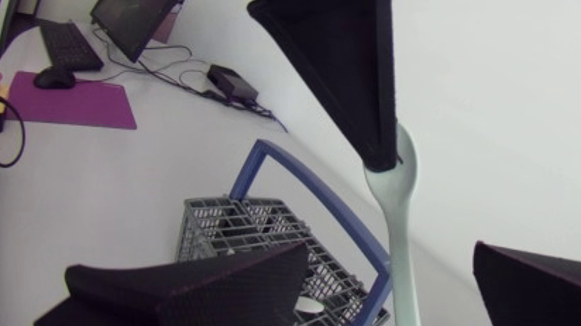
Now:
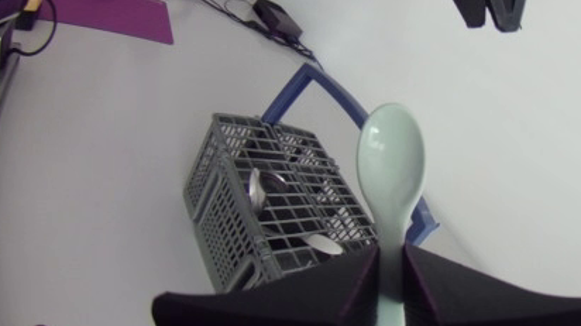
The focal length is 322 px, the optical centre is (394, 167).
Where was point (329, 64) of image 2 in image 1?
[289, 121]
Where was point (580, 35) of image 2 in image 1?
[523, 45]
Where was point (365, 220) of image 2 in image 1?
[343, 273]
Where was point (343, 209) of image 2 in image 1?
[320, 267]
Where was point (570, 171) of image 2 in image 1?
[539, 179]
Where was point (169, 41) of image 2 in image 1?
[133, 126]
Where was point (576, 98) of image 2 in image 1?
[530, 107]
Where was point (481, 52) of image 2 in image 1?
[431, 83]
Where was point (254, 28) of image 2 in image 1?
[211, 98]
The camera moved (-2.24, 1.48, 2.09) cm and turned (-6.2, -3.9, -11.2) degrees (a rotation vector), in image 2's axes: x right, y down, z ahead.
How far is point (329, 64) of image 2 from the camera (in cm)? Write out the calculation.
In image 1: (289, 121)
Lens distortion: small
With the camera's turn undone = (289, 121) rotated by (6.2, 3.9, 11.2) degrees = (325, 68)
Disparity in x = 325 - 329 = -4 px, too small to triangulate
Estimated depth ≈ 104.6 cm
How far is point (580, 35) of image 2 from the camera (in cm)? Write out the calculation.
In image 1: (523, 45)
Lens distortion: too large to triangulate
Estimated depth ≈ 65.0 cm
